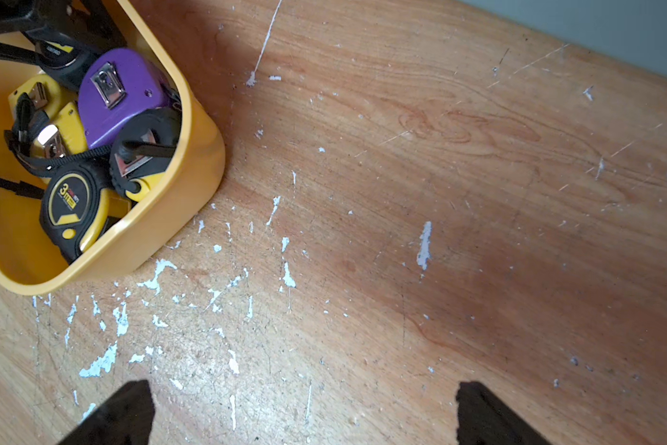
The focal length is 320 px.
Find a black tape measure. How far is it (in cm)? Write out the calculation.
Pixel: (81, 202)
Edges: (45, 232), (110, 178)
Span in pixels = √((110 − 45)² + (232 − 178)²) = 85 px
Actual span ≈ 5.8 cm
Distance = focal length × actual span / span in pixels = 320 × 5.8 / 85 = 21.8 cm
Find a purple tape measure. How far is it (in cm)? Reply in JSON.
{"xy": [125, 87], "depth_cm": 21.8}
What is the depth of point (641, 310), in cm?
16.5
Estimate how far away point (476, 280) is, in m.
0.187
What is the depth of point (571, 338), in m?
0.170
